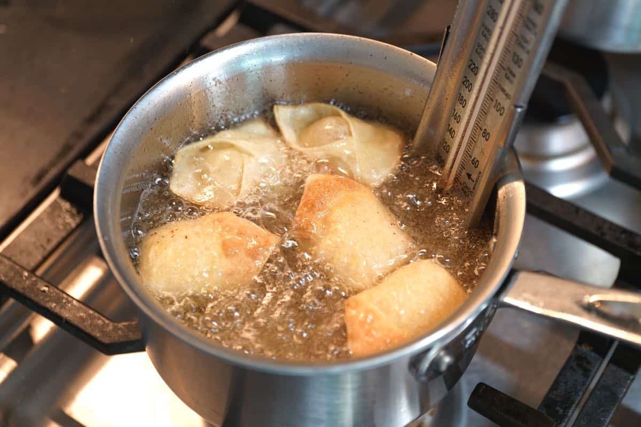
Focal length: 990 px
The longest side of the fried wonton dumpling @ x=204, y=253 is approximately 6 centimetres.
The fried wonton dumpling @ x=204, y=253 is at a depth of 41 centimetres.
